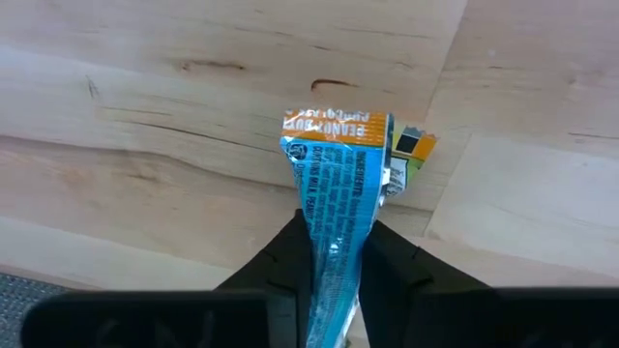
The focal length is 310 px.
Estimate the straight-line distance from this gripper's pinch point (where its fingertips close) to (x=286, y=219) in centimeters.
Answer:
2.1

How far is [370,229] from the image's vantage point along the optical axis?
86 mm

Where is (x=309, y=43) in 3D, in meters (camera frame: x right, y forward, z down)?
(0.000, 0.082, -0.033)

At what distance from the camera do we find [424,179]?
99mm

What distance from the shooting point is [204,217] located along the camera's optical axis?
12.8cm

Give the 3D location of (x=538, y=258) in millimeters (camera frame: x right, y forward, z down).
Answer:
(81, 109, 30)

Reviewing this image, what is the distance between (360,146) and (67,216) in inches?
5.68

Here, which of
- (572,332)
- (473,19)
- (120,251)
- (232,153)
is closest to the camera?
(572,332)

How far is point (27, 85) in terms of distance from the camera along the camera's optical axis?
0.350 ft

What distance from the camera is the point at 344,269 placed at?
0.297ft

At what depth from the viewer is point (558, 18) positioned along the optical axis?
69 millimetres

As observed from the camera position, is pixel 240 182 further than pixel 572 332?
Yes

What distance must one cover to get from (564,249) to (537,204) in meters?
0.023

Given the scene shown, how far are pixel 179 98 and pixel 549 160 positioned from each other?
11.1cm

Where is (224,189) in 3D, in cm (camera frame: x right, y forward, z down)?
(-3.1, 11.7, 0.7)

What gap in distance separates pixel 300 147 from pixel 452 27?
0.151ft

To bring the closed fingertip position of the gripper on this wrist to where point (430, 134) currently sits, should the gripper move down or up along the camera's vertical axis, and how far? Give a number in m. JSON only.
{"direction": "up", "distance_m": 0.029}

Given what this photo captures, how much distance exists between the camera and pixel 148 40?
9.0 centimetres

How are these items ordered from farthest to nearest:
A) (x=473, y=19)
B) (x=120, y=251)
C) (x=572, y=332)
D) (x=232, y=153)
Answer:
1. (x=120, y=251)
2. (x=232, y=153)
3. (x=473, y=19)
4. (x=572, y=332)

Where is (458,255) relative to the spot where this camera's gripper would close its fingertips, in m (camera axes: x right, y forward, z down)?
(0.045, 0.006, 0.012)

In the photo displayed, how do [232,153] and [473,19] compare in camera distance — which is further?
[232,153]

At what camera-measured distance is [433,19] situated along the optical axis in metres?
0.074

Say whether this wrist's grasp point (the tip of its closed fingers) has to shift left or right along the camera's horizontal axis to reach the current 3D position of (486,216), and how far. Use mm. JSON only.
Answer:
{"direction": "right", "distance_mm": 48}

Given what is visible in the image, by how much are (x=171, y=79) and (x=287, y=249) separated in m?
0.063

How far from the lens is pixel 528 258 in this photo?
0.110 m

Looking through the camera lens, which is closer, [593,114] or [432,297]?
[432,297]

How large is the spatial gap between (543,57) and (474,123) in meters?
0.021
